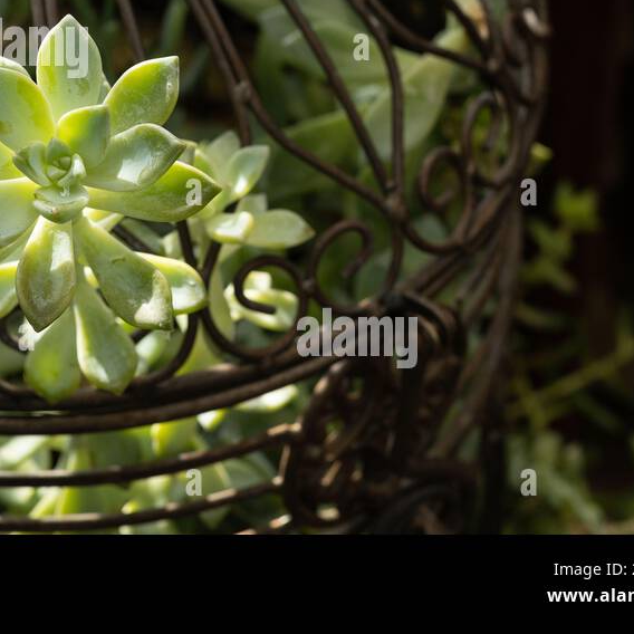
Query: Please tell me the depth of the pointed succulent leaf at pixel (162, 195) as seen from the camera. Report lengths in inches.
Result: 23.4 in
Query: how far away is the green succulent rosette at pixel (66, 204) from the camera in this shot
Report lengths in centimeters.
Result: 58.5 cm
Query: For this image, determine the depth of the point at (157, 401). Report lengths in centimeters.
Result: 63.3 cm
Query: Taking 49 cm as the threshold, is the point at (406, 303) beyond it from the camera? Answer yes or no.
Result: Yes
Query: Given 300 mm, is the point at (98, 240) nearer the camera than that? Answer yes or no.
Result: No
